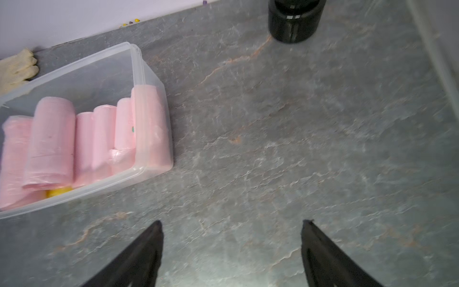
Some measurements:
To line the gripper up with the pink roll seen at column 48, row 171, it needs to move 26 cm left.
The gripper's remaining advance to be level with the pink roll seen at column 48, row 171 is 12 cm.
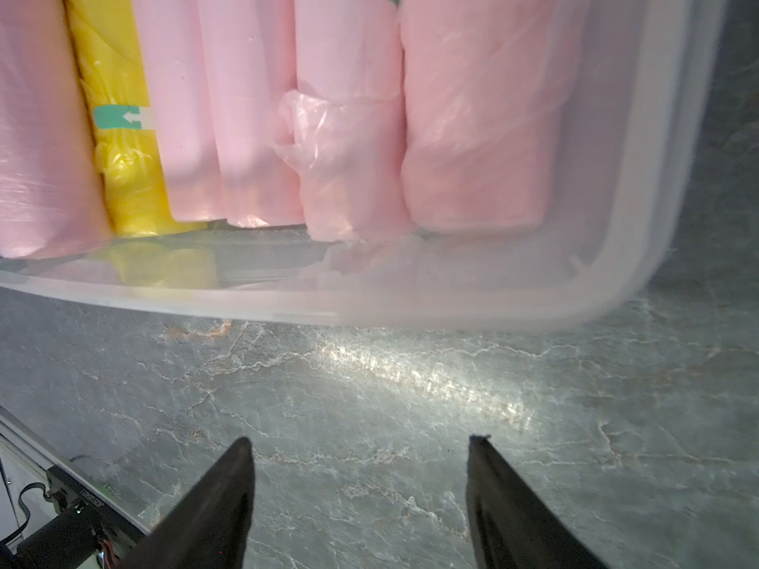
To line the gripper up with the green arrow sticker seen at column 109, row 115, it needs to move 12 cm left.
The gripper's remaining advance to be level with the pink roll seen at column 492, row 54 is 3 cm.
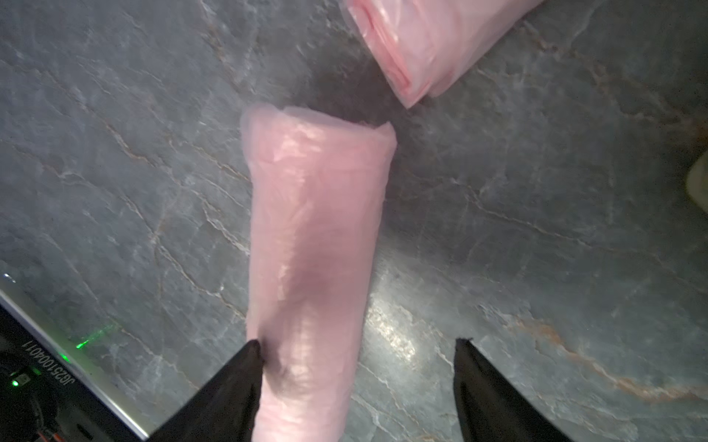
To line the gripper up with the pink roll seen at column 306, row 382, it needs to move 2 cm left.
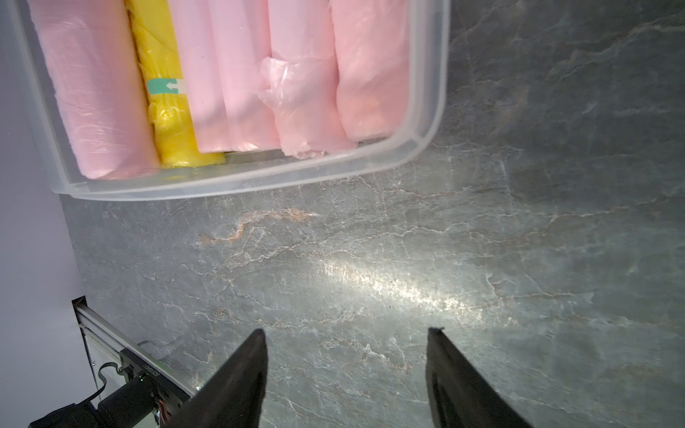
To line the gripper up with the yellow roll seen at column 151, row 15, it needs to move 14 cm left.
